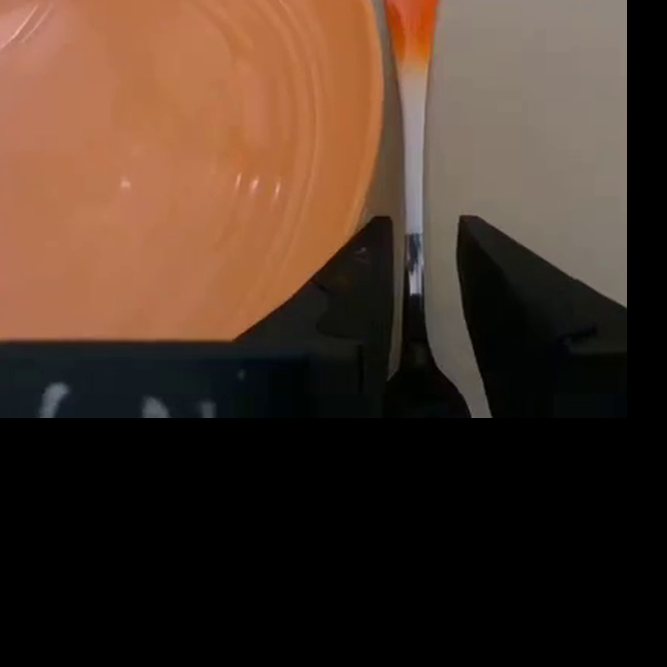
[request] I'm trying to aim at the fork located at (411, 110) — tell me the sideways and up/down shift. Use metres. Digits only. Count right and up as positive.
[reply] [-0.002, +0.022]
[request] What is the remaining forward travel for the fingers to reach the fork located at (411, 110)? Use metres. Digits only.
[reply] 0.036
